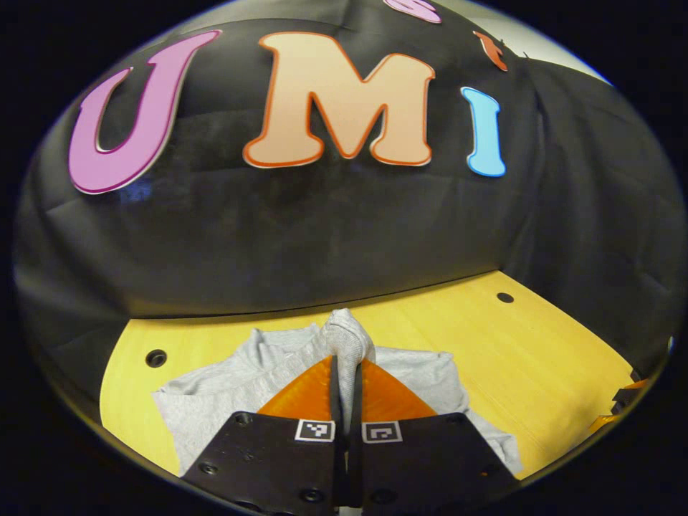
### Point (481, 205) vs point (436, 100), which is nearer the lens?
point (436, 100)

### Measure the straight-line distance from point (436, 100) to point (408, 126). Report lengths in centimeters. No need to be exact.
roughly 11 cm

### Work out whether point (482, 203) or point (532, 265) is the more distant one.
point (532, 265)

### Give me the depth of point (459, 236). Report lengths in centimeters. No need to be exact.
roughly 51 cm

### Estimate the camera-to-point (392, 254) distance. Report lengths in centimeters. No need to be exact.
roughly 46 cm

